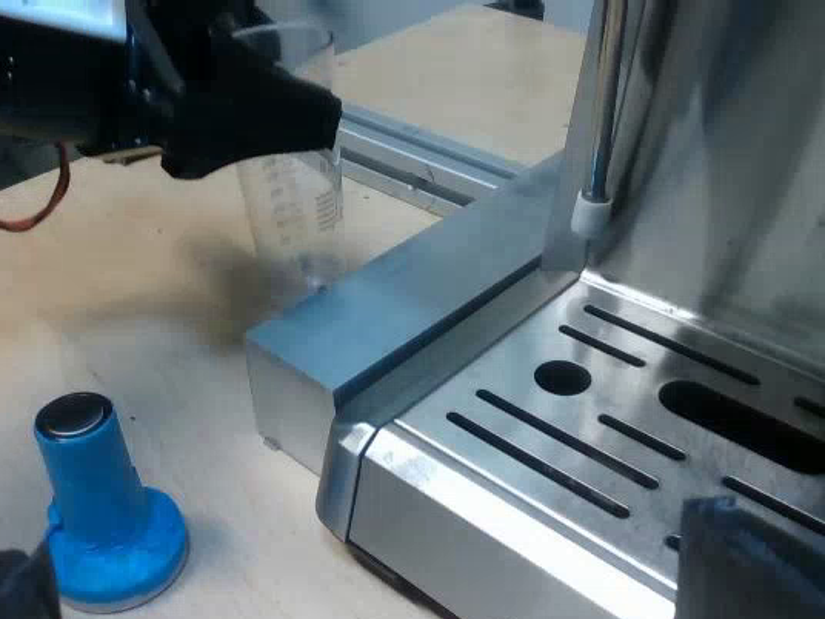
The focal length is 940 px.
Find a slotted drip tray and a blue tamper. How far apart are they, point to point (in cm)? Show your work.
Slotted drip tray: at (607, 414), depth ≈ 30.3 cm
Blue tamper: at (119, 542), depth ≈ 32.0 cm
Offset in the image plane ≈ 16.7 cm
Depth offset = 32.0 - 30.3 = 1.7 cm
Distance = sqrt(offset in the image plane^2 + depth offset^2) = sqrt(16.7^2 + 1.7^2) = 16.8 cm
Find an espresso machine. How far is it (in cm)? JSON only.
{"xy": [584, 358], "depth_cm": 32.5}
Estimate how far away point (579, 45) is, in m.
0.693
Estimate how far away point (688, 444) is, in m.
0.290
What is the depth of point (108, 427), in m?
0.296
